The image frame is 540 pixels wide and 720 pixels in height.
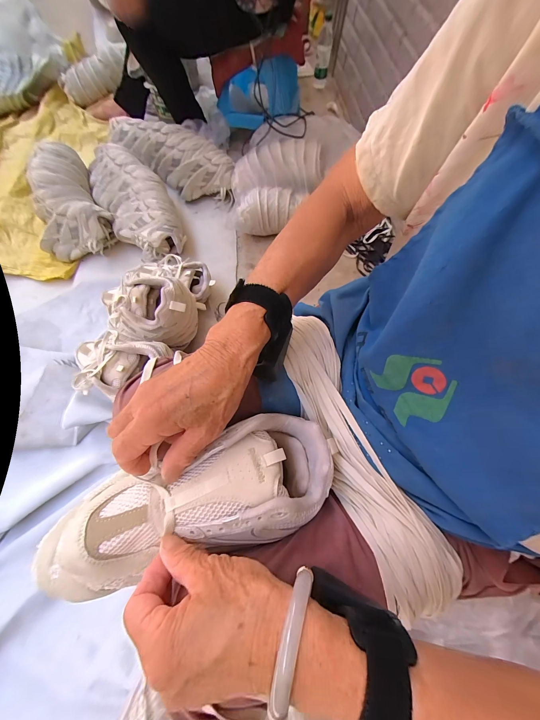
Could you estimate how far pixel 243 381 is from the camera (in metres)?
0.214

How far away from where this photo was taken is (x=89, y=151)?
1166 millimetres

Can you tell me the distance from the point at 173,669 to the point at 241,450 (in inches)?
5.09

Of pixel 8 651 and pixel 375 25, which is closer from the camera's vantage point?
pixel 8 651

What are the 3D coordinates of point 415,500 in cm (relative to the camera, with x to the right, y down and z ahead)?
(14.5, 14.0, 26.7)

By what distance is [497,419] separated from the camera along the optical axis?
0.191m

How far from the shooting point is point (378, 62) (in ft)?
3.316

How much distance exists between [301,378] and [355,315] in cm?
10.5

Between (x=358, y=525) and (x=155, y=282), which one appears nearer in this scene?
(x=358, y=525)

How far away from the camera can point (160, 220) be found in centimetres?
80.1

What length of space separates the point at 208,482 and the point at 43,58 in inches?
80.29

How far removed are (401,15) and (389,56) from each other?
85 mm

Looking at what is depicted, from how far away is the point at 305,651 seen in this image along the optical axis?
5.51 inches

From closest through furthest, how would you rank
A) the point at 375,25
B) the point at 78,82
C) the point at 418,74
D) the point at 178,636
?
the point at 178,636
the point at 418,74
the point at 375,25
the point at 78,82

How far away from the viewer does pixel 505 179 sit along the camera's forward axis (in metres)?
0.150

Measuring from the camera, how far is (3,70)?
1.206 meters

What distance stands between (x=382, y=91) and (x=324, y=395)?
1.294 meters

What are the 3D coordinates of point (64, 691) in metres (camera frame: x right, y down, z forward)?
(-0.387, 0.627, 0.506)

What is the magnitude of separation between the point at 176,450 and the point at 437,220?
261 mm

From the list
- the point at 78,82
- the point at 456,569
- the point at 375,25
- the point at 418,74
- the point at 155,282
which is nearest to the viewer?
the point at 418,74

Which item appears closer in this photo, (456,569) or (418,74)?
(418,74)

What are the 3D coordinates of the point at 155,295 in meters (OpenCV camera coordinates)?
(-0.235, -0.132, 0.549)

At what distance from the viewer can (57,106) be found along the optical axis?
123.9 centimetres
